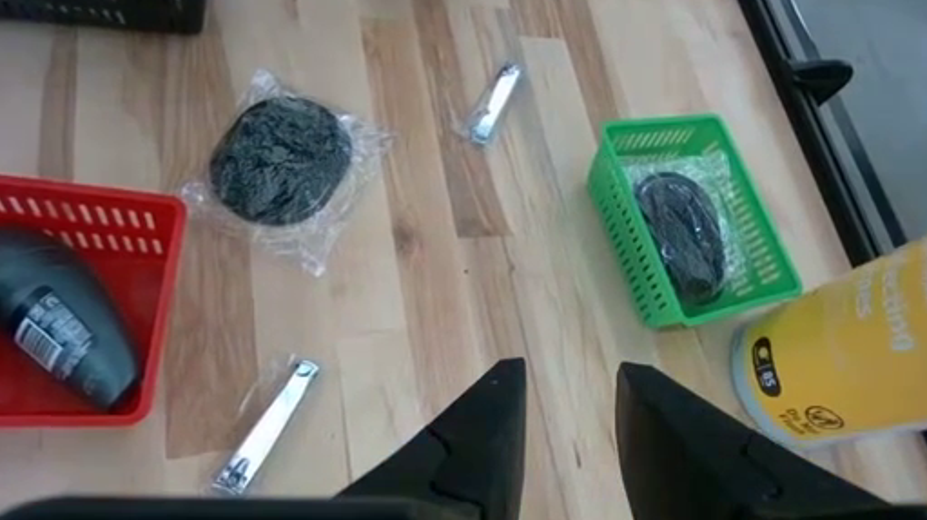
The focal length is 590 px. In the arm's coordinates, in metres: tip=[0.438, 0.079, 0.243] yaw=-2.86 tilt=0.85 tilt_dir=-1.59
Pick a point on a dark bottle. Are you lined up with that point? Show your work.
Dark bottle: pixel (33, 283)
Where the gripper would land if lowered vertically: (390, 498)
Error right in the image: about -0.176 m
Error up in the image: about 0.082 m
Image right, in the arm's axes = (cos(yaw), sin(yaw)) = (cos(-2.86), sin(-2.86)) = (-0.961, -0.278)
Image up, in the arm's axes = (-sin(yaw), cos(yaw)) = (0.278, -0.961)
Move = error right * image right + error up * image up = -0.176 * (-0.961, -0.278) + 0.082 * (0.278, -0.961) = (0.192, -0.030) m
Target = tip + move = (0.438, 0.079) + (0.192, -0.030) = (0.630, 0.049) m
Distance to move = sqrt(0.192^2 + (-0.030)^2) = 0.194 m
Lined up (within 0.02 m)? 0.194 >= 0.02, so no
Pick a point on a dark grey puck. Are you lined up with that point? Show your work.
Dark grey puck: pixel (280, 165)
Where the gripper would land if lowered vertically: (390, 498)
Error right in the image: about -0.089 m
Error up in the image: about 0.195 m
Image right, in the arm's axes = (cos(yaw), sin(yaw)) = (cos(-2.86), sin(-2.86)) = (-0.961, -0.278)
Image up, in the arm's axes = (-sin(yaw), cos(yaw)) = (0.278, -0.961)
Move = error right * image right + error up * image up = -0.089 * (-0.961, -0.278) + 0.195 * (0.278, -0.961) = (0.140, -0.163) m
Target = tip + move = (0.438, 0.079) + (0.140, -0.163) = (0.578, -0.084) m
Distance to move = sqrt(0.140^2 + (-0.163)^2) = 0.215 m
Lined up (within 0.02 m)? 0.215 >= 0.02, so no
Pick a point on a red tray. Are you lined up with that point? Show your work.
Red tray: pixel (122, 225)
Where the gripper would land if lowered vertically: (390, 498)
Error right in the image: about -0.154 m
Error up in the image: about 0.125 m
Image right, in the arm's axes = (cos(yaw), sin(yaw)) = (cos(-2.86), sin(-2.86)) = (-0.961, -0.278)
Image up, in the arm's axes = (-sin(yaw), cos(yaw)) = (0.278, -0.961)
Move = error right * image right + error up * image up = -0.154 * (-0.961, -0.278) + 0.125 * (0.278, -0.961) = (0.183, -0.077) m
Target = tip + move = (0.438, 0.079) + (0.183, -0.077) = (0.621, 0.002) m
Distance to move = sqrt(0.183^2 + (-0.077)^2) = 0.199 m
Lined up (within 0.02 m)? 0.199 >= 0.02, so no
